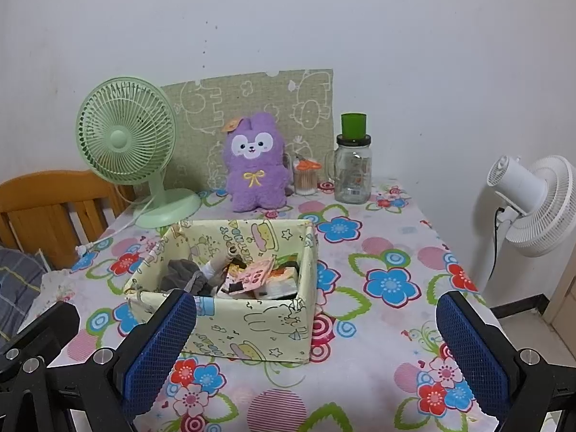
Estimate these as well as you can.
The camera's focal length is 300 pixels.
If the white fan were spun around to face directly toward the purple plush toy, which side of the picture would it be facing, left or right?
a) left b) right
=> a)
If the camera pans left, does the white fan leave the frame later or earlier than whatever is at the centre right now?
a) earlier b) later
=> a)
